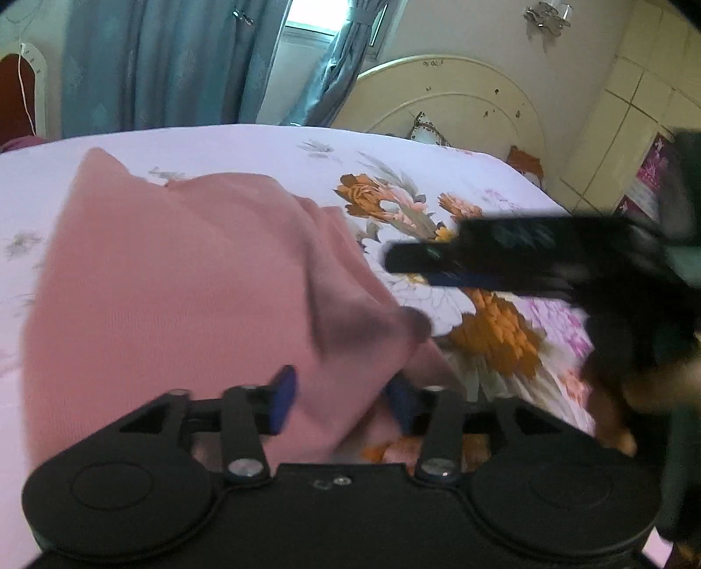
(1) Is the point at column 300, row 355 nearer the camera than the point at column 555, row 437, or is it the reverse?
Solution: point at column 555, row 437
(2) farther from camera: the point at column 419, row 46 than the point at column 224, row 85? (Y/N)
Solution: Y.
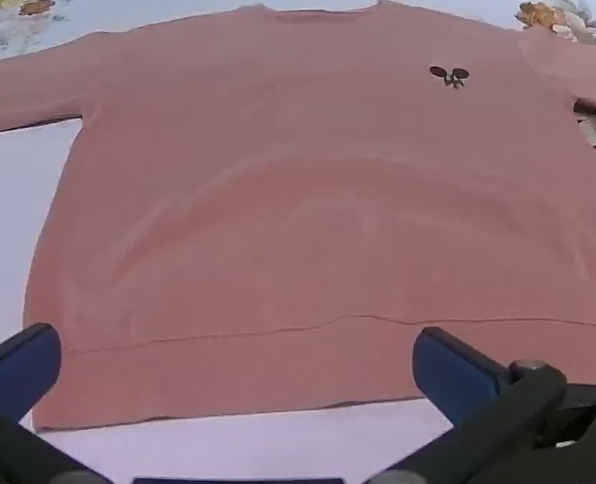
(3) Is the point at column 496, row 210 nearer the camera than the point at column 488, row 451, or is it the reverse?
Solution: point at column 488, row 451
(4) farther from camera: the point at column 160, row 231 than the point at column 230, row 406? (Y/N)
Solution: Y.
